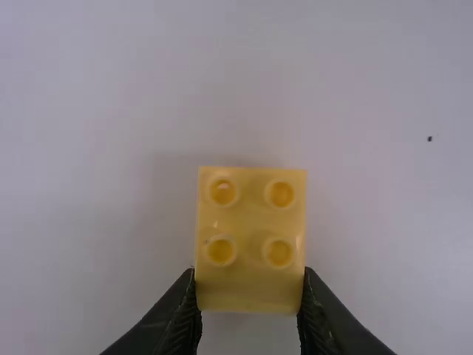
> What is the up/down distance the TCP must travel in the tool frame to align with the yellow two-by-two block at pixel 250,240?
1.9 cm up.
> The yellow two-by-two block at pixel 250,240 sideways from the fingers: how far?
0.2 cm right.
